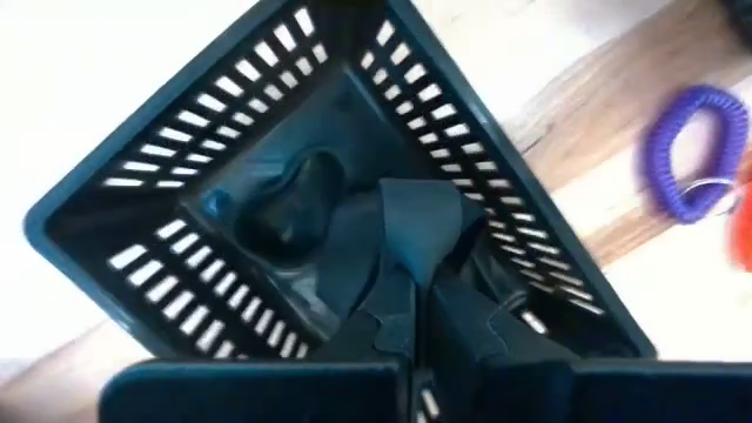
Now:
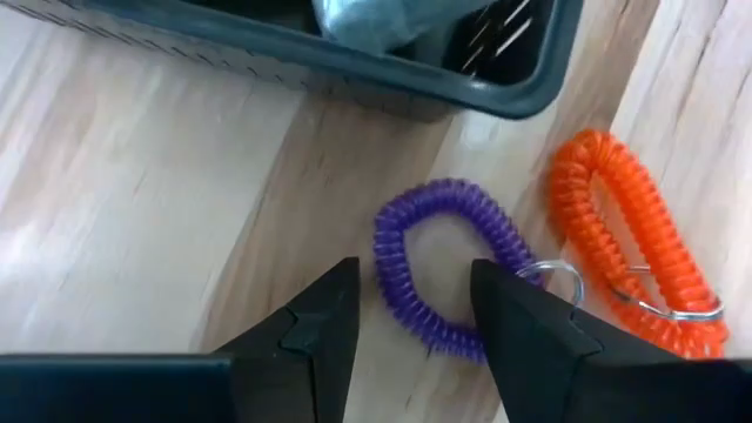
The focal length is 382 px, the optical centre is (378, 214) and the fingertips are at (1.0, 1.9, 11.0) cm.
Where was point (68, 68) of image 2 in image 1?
out of view
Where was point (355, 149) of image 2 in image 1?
[704, 41]
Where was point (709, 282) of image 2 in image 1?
out of view
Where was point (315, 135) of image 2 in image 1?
[679, 22]
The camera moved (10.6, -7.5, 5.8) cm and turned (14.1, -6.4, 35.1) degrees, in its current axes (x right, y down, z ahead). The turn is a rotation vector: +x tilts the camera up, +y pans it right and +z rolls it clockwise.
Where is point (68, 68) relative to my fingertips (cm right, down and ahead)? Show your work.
Match in image 1: out of view, so can't triangulate
Depth ≈ 11.6 cm
Right of the camera = (x − centre x) × depth ÷ focal length = (68 − 378) × 11.6 ÷ 382 = -9.4 cm
Down from the camera = (y − centre y) × depth ÷ focal length = (68 − 214) × 11.6 ÷ 382 = -4.4 cm
Offset = (right, down, depth) − fingertips = (-9.4, -4.4, 11.6) − (1.0, 1.9, 11.0) = (-10.4, -6.3, 0.6) cm
Would the fingertips close on that exact spot? no
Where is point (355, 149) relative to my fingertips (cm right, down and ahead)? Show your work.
Match in image 1: (704, 41)
Lens distortion: small
Corrected for the turn = (704, 41) rotated by (-14.1, 6.4, -35.1) degrees = (602, -24)
Parallax in x = 602 − 355 = 247 px
Pixels from centre = 602 − 378 = 224 px
Depth = (focal length × move right − pixels from centre × move ahead) ÷ parallax = (382 × 10.6 − 224 × 5.8) ÷ 247 = (4049.2 − 1299.2) ÷ 247 = 2750 ÷ 247 = 11.1 cm
Right of the camera = (x − centre x) × depth ÷ focal length = (355 − 378) × 11.1 ÷ 382 = -0.7 cm
Down from the camera = (y − centre y) × depth ÷ focal length = (149 − 214) × 11.1 ÷ 382 = -1.9 cm
Offset = (right, down, depth) − fingertips = (-0.7, -1.9, 11.1) − (1.0, 1.9, 11.0) = (-1.7, -3.8, 0.1) cm
Would the fingertips close on that exact spot? no
